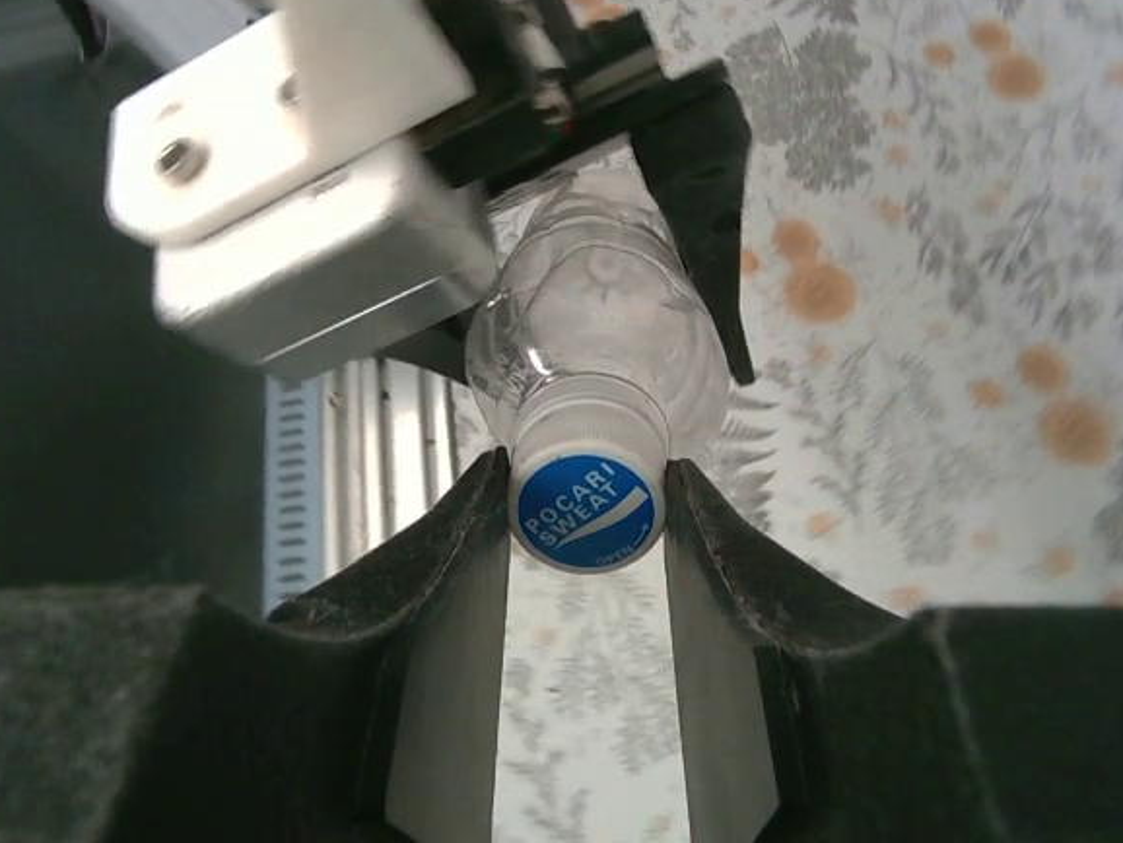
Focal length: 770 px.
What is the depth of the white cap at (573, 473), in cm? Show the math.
Real size ≈ 2.8 cm
Edge pixels: (510, 470), (664, 478)
Apparent size = √((664 - 510)² + (478 - 470)²) = 154 px
Depth = focal length · real size / apparent size = 770 · 2.8 / 154 = 14.0 cm
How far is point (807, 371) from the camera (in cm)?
49.1
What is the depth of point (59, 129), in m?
0.659
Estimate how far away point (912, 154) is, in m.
0.534
